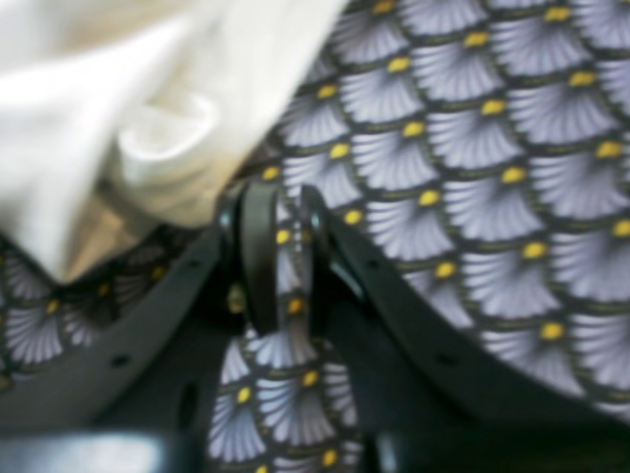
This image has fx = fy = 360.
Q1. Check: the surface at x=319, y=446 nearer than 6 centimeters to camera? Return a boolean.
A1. false

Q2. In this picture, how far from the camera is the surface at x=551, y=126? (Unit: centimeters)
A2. 13.1 centimeters

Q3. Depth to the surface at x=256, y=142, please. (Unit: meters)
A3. 0.143 meters

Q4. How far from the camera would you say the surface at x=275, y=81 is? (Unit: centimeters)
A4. 14.5 centimeters

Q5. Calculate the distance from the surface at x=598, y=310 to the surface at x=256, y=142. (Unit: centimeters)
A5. 13.3 centimeters

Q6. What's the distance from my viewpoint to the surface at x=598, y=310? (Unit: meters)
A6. 0.125 meters

